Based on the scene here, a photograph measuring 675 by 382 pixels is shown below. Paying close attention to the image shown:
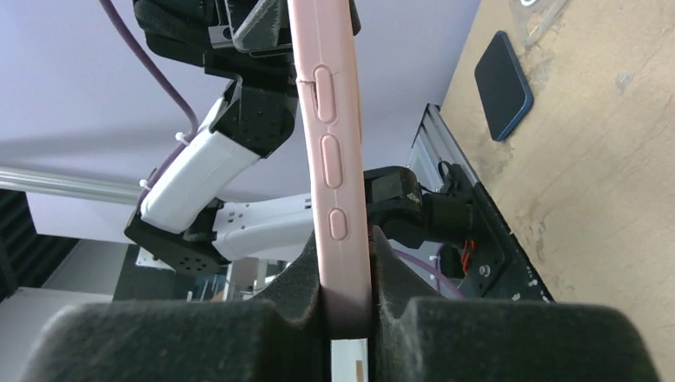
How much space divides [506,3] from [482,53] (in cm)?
6.9

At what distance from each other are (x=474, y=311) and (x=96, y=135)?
83.9 cm

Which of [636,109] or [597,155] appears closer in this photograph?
[636,109]

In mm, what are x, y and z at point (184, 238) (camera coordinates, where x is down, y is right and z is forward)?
(57, -182, 458)

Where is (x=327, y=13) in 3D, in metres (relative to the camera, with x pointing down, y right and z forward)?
(-0.035, -0.002, 0.075)

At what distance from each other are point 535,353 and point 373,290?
5.9cm

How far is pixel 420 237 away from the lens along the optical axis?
44.6cm

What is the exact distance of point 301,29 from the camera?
0.076 metres

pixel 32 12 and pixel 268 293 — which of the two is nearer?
pixel 268 293

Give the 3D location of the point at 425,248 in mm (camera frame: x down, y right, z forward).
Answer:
(94, 143, 605)

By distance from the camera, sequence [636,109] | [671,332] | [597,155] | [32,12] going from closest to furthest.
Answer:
[671,332] → [636,109] → [597,155] → [32,12]

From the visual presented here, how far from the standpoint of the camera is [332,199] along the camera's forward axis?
8.3cm

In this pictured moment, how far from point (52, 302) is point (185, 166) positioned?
347.1 centimetres

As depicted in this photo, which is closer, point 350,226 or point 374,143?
point 350,226

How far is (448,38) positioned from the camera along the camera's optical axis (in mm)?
628

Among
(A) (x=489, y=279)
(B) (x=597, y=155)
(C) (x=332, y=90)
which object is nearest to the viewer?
(C) (x=332, y=90)

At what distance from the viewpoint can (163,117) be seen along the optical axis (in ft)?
2.301

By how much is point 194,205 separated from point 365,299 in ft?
1.230

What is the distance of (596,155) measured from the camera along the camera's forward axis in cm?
30.5

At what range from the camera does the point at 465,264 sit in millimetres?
472

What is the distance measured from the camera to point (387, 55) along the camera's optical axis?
0.649m

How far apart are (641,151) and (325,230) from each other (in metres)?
0.292

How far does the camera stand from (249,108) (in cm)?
31.2
